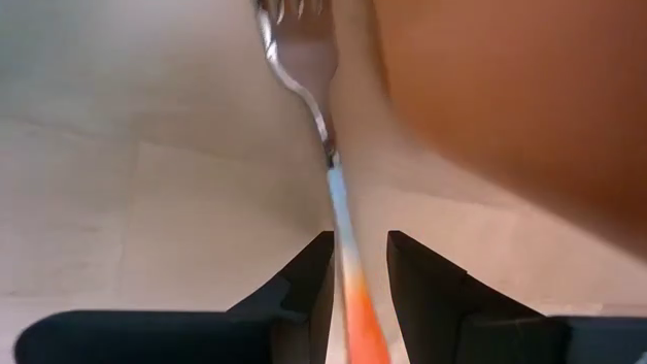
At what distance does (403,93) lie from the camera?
0.367 ft

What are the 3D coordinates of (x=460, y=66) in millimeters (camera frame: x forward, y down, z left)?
(116, -40, -48)

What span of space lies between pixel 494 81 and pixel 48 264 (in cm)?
15.2

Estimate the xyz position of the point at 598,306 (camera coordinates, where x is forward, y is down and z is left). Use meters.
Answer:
(0.205, 0.079, -0.173)

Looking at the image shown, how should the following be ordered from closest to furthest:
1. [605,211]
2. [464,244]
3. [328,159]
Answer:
[328,159] → [464,244] → [605,211]

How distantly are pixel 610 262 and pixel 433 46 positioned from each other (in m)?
0.19

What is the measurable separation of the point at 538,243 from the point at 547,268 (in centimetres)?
2.0

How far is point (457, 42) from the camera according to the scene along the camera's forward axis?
0.11 meters

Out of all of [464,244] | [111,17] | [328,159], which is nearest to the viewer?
[111,17]

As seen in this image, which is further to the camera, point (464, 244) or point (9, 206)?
point (464, 244)

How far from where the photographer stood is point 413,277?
78 mm

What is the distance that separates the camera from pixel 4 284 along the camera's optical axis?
0.08 meters

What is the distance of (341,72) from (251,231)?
0.06m

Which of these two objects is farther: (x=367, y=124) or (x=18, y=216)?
(x=367, y=124)

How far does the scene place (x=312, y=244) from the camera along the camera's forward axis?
91 mm

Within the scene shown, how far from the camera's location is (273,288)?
0.07 metres

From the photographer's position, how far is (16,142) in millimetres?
77

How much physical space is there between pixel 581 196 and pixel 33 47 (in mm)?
220

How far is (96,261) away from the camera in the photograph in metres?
0.09

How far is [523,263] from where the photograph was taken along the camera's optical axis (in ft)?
0.54

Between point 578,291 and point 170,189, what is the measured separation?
0.738ft

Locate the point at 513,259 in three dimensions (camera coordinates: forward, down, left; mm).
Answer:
(159, 38, -92)
